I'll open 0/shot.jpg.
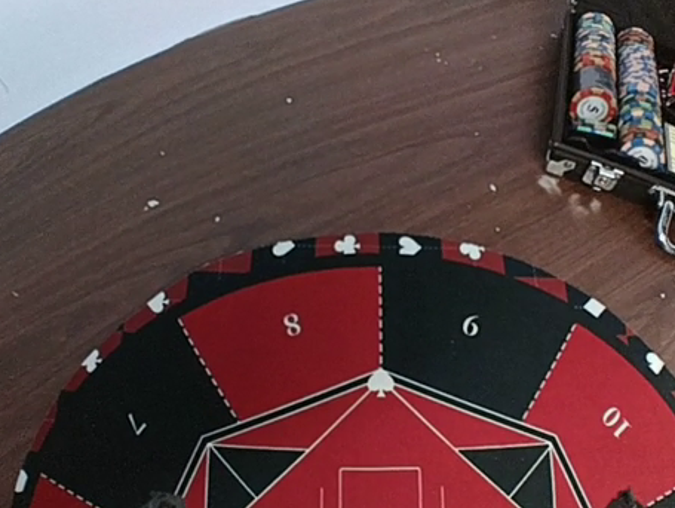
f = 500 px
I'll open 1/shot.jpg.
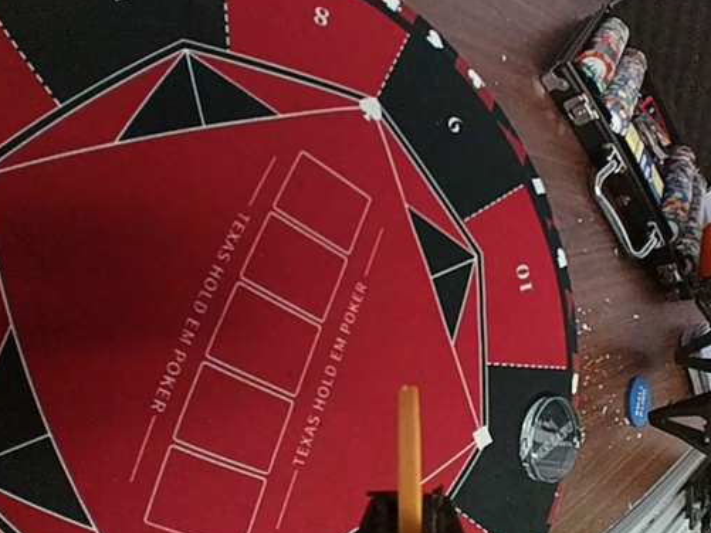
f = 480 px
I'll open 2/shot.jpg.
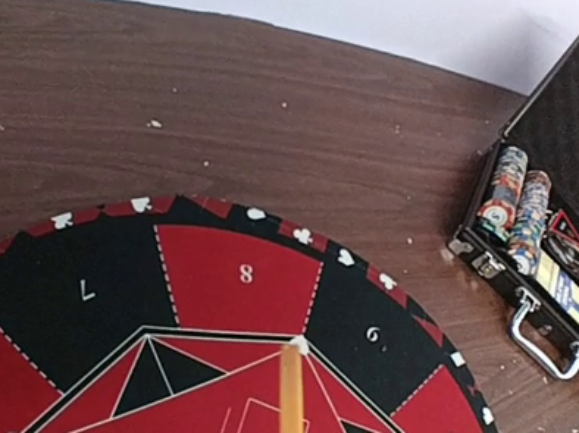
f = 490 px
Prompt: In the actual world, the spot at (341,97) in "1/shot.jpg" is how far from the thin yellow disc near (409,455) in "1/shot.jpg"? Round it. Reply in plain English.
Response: That's roughly 21 centimetres.

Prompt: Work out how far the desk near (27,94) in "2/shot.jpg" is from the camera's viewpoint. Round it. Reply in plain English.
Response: The desk near (27,94) in "2/shot.jpg" sits about 35 centimetres away.

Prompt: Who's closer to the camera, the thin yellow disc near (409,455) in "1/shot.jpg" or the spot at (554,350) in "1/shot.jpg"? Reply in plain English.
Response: The thin yellow disc near (409,455) in "1/shot.jpg" is closest.

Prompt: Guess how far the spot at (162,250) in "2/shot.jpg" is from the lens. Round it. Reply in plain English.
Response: It's 34 centimetres away.

